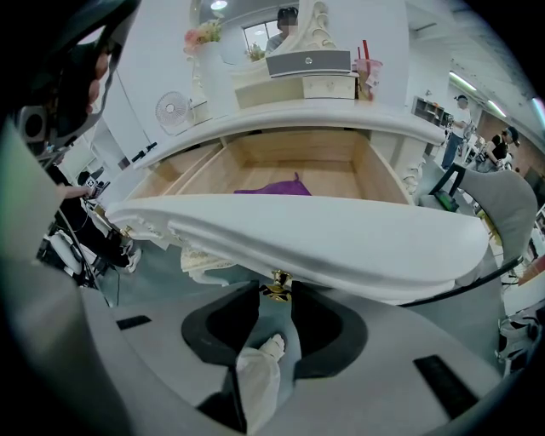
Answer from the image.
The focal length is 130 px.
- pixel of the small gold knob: x=278, y=288
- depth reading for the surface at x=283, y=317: 56.4 centimetres
